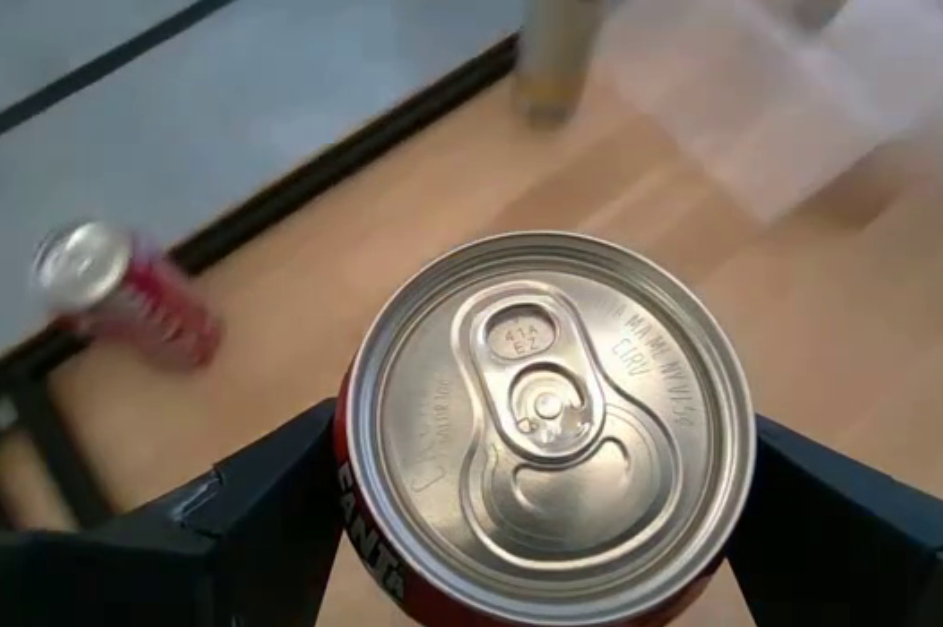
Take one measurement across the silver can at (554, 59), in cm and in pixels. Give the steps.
Actual size ≈ 5.3 cm
Edge pixels: (518, 53), (589, 66)
Size in the image = sqrt((589 - 518)^2 + (66 - 53)^2) = 72 px
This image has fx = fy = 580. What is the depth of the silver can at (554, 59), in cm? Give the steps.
Distance from the camera = focal length * actual size / size in the image = 580 * 5.3 / 72 = 42.7 cm
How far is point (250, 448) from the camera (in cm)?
8.3
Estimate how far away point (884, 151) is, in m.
0.469
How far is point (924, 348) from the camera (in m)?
0.415
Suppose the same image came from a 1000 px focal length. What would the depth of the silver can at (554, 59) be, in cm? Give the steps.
Distance from the camera = focal length * actual size / size in the image = 1000 * 5.3 / 72 = 73.6 cm
